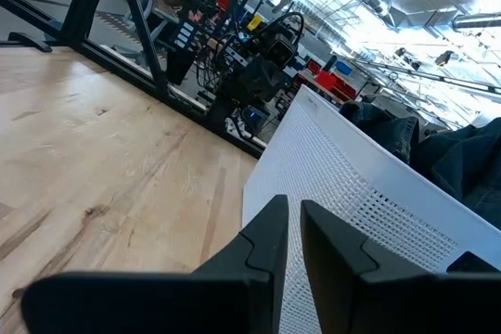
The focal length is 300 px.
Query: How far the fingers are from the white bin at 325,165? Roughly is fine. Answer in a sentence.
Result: The straight-line distance between the gripper tips and the white bin is 17 cm.
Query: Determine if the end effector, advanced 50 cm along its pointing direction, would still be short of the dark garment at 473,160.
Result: no
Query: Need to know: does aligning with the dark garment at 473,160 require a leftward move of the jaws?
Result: no
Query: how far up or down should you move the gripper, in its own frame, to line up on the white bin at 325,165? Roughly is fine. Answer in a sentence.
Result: For the arm to point straight at the white bin at 325,165, its up/down shift in the gripper's own frame is 4 cm down.
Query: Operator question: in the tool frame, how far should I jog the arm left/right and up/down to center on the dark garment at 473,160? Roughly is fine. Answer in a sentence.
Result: In the tool frame, pointing the fingers straight at the dark garment at 473,160 calls for a shift of 25 cm right and 7 cm down.
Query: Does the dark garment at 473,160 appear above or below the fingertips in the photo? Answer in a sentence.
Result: In the photo, the dark garment at 473,160 is above the fingertips.
